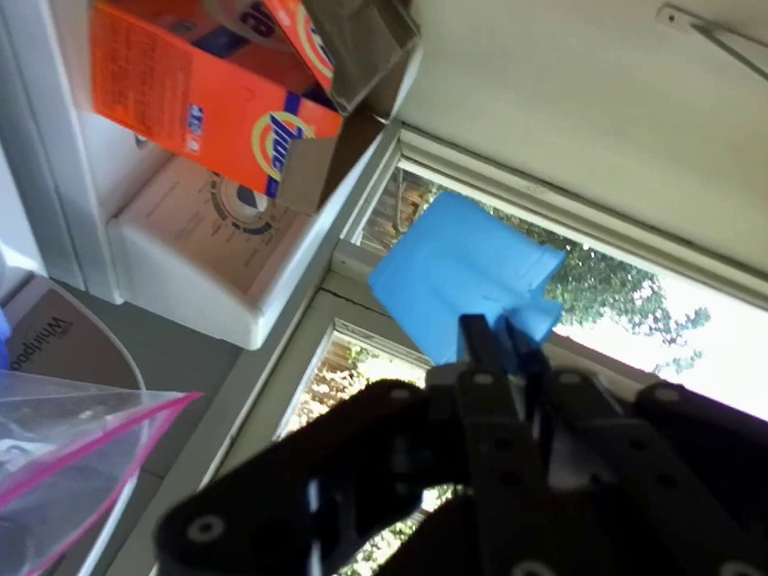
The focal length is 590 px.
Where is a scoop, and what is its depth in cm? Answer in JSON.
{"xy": [459, 267], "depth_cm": 17.9}
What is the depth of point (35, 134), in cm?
50.4
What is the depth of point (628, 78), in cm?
103.9
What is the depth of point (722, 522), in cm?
7.7
